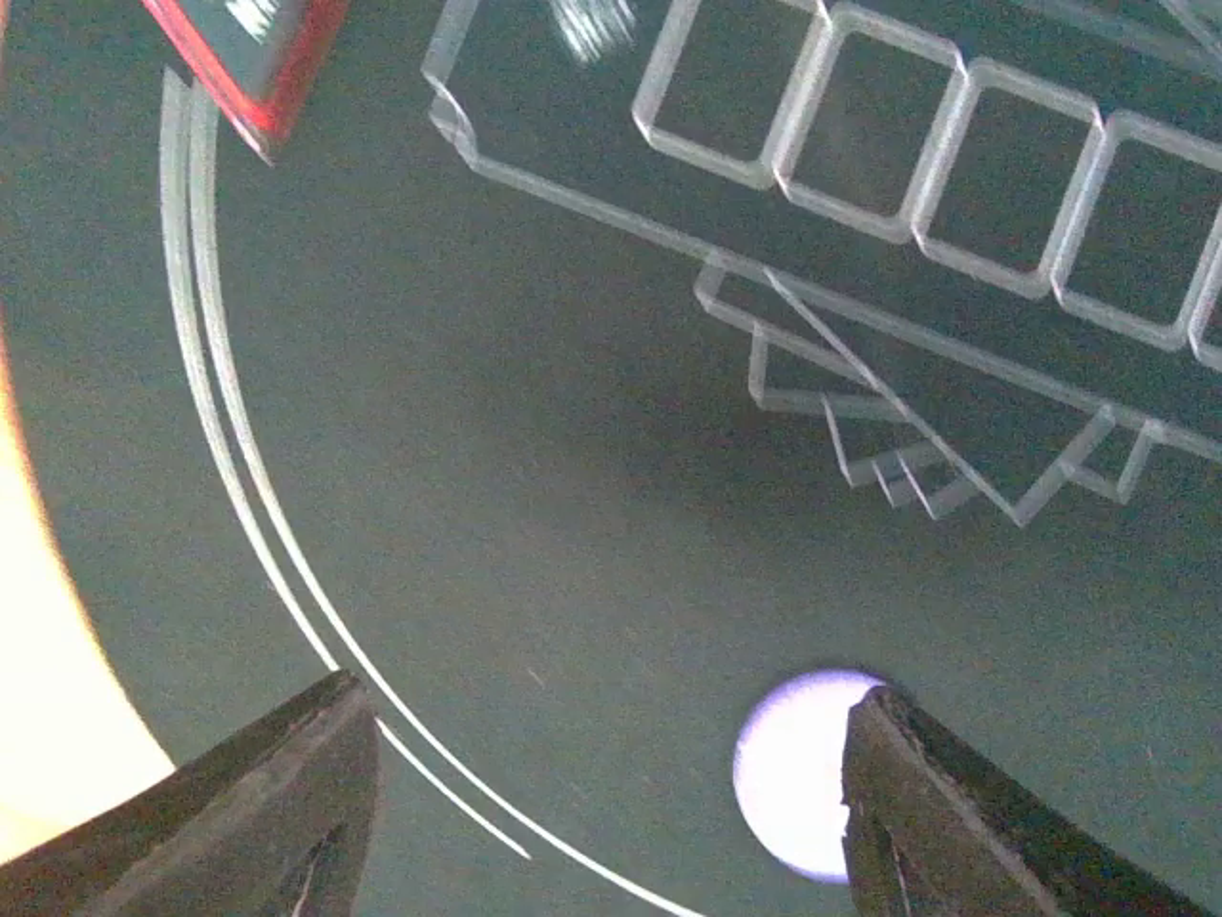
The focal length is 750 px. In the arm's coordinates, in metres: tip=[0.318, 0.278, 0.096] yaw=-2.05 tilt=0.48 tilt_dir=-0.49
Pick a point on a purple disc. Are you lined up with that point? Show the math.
Purple disc: at (799, 788)
Going straight down, the gripper lands at: (619, 610)
Offset right in the image ≈ 0.042 m
Offset up in the image ≈ -0.042 m
Image right, in the arm's axes = (cos(yaw), sin(yaw)) = (cos(-2.05), sin(-2.05)) = (-0.461, -0.887)
Image up, in the arm's axes = (-sin(yaw), cos(yaw)) = (0.887, -0.461)
Move = offset right × image right + offset up × image up = 0.042 × (-0.461, -0.887) + (-0.042) × (0.887, -0.461) = (-0.057, -0.018) m
New position = tip + move = (0.318, 0.278) + (-0.057, -0.018) = (0.261, 0.260) m
Distance to move = √((-0.057)² + (-0.018)²) = 0.060 m
Lined up (within 0.02 m)? 0.060 ≥ 0.02, so no
